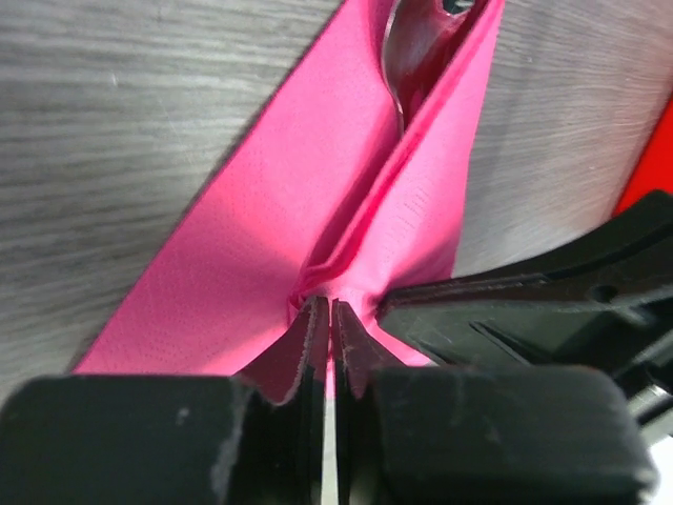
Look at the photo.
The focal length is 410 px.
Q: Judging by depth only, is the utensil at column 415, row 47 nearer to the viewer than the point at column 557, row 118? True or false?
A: True
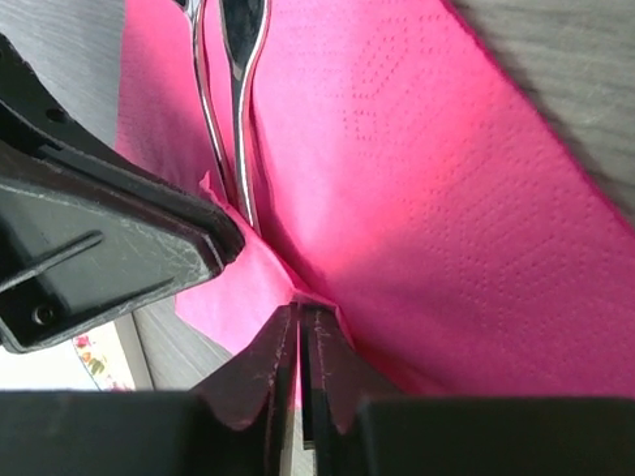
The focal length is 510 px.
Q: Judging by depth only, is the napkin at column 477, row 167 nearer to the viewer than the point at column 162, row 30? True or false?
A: True
